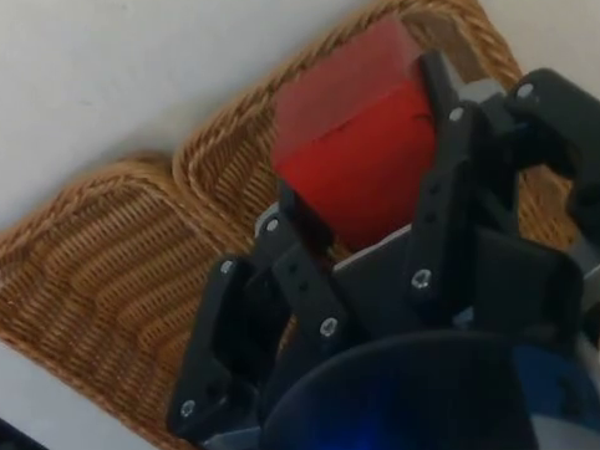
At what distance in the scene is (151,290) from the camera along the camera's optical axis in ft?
1.904

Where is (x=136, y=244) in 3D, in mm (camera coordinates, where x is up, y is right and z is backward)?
(-14, -120, -550)

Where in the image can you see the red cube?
(361, 152)

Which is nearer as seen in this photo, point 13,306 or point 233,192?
point 233,192

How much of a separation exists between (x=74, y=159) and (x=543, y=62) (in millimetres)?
308

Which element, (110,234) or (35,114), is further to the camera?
(110,234)

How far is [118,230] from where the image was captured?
543 mm

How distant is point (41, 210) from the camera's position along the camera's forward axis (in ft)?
1.528

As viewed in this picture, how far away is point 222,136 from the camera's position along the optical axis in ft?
1.375

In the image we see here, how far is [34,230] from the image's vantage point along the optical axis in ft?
1.559

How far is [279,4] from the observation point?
17.15 inches

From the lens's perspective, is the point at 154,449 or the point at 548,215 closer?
the point at 548,215

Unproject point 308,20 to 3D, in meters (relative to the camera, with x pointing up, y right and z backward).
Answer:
(0.119, 0.005, -0.441)

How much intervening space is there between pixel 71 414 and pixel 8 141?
0.308 metres

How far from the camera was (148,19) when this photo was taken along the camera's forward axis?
0.447m

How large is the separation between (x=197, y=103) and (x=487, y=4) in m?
0.184

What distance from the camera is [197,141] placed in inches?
16.44

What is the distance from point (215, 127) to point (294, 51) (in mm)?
78
